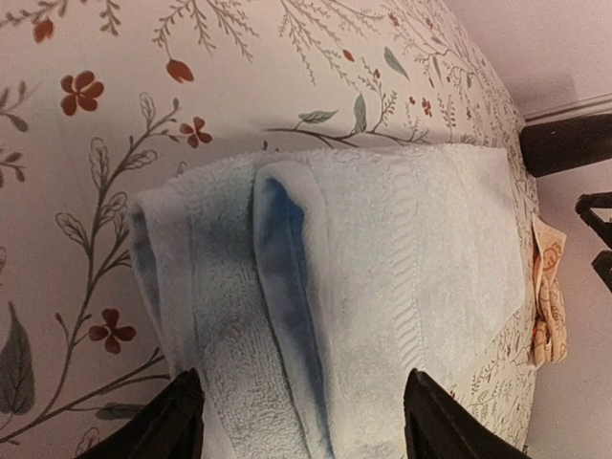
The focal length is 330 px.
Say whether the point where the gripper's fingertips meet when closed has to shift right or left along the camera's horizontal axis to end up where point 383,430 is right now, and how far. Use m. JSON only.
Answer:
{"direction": "right", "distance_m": 0.041}

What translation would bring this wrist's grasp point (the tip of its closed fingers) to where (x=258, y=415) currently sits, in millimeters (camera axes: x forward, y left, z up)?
(14, 17, -20)

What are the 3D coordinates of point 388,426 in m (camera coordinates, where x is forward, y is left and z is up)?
(0.142, -0.044, -0.104)

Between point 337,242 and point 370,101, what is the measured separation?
103 millimetres

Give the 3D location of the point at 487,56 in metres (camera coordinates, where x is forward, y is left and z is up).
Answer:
(0.452, -0.319, 0.290)

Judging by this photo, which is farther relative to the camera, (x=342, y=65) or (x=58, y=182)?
(x=342, y=65)

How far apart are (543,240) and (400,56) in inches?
18.93

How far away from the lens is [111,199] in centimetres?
9.2

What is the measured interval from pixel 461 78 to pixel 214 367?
36.5 cm

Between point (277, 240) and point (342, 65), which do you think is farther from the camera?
point (342, 65)

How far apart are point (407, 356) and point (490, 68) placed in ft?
1.622

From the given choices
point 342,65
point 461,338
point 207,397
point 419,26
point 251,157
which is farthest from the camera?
point 419,26

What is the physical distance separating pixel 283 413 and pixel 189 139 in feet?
0.362

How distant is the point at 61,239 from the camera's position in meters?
0.080

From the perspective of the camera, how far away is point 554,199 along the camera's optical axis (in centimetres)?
55.7

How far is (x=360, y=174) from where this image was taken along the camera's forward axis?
5.46 inches

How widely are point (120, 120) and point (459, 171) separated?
0.208 m

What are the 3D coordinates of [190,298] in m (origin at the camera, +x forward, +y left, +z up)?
(0.099, 0.036, -0.024)

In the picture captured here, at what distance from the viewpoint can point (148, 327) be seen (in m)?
0.095

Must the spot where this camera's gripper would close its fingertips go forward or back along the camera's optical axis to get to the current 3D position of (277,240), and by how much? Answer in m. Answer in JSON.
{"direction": "forward", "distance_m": 0.023}

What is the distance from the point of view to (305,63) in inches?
6.07

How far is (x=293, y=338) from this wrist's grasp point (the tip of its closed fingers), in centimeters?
2.6

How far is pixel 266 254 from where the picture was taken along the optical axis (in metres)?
0.115

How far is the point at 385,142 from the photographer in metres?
0.191

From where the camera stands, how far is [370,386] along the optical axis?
13.7 centimetres

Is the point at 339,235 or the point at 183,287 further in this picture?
the point at 339,235

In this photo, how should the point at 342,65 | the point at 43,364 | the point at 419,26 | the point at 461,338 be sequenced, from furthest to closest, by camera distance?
the point at 419,26
the point at 461,338
the point at 342,65
the point at 43,364
